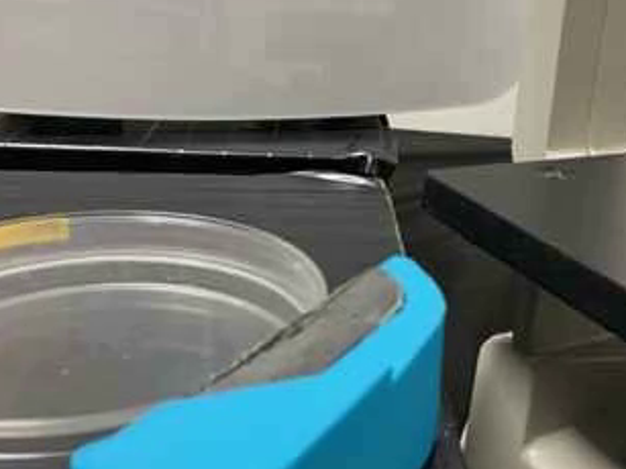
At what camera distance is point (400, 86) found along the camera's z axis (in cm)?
39.5

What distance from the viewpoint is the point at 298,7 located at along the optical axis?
376 mm

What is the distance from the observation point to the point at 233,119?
0.39m

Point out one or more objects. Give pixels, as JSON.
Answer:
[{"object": "petri dish", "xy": [64, 329]}]

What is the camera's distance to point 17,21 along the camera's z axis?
364 mm

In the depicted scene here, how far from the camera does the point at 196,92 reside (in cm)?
38.3

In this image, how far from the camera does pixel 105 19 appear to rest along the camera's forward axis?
0.37m

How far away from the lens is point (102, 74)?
375mm

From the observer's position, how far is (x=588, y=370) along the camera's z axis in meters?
0.27
